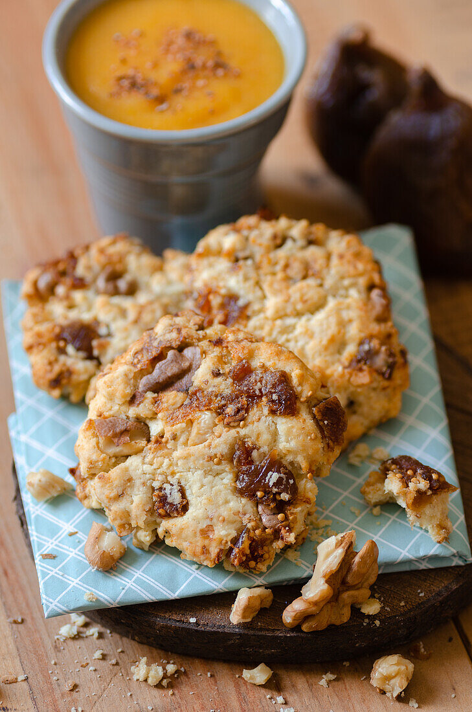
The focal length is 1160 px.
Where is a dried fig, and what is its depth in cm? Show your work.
Location: (352, 98)
Opposite edges: (335, 172), (366, 30)
Size in the image = √((366 − 335)² + (172 − 30)²) = 145 px
True size ≈ 4.5 cm
Depth = focal length × true size / size in the image = 1160 × 4.5 / 145 = 36.0 cm
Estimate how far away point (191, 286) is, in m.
0.294
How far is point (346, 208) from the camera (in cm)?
37.7
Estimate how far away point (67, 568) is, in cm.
26.9
